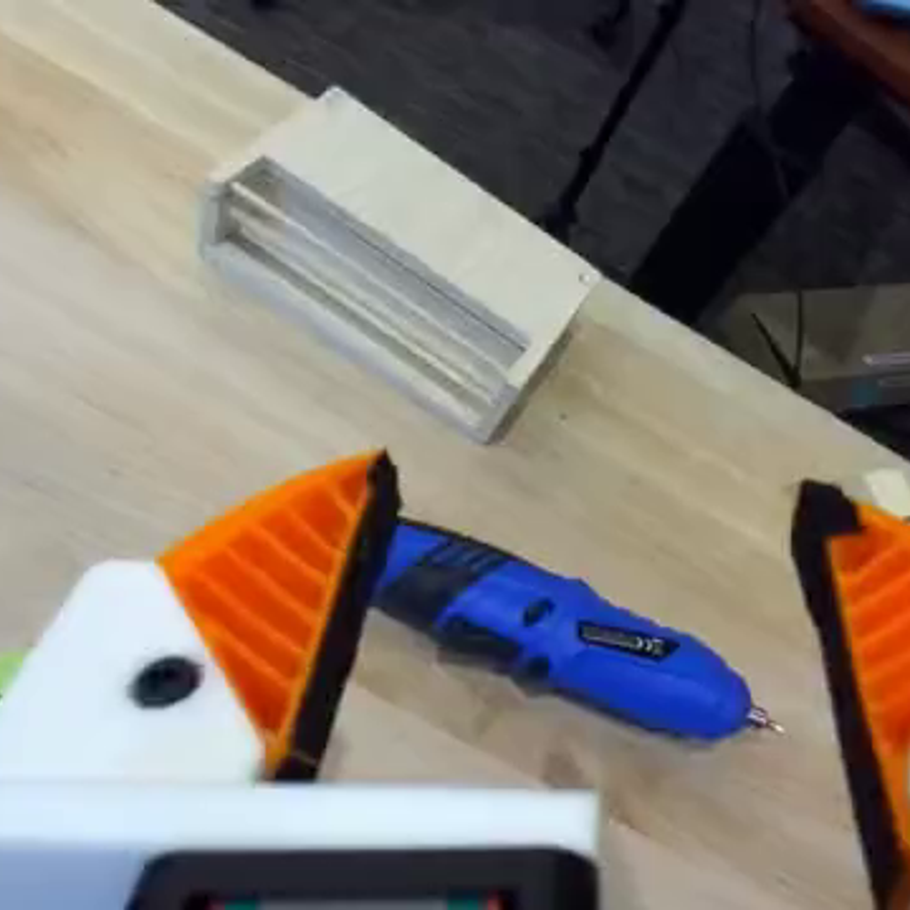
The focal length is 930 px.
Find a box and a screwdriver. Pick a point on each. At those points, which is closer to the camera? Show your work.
Box: at (898, 352), depth ≈ 202.7 cm
Screwdriver: at (521, 618), depth ≈ 40.7 cm
Depths: 40.7 < 202.7
Closer: screwdriver
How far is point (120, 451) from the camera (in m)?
0.411
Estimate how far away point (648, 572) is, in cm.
49.7
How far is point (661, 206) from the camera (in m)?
2.151
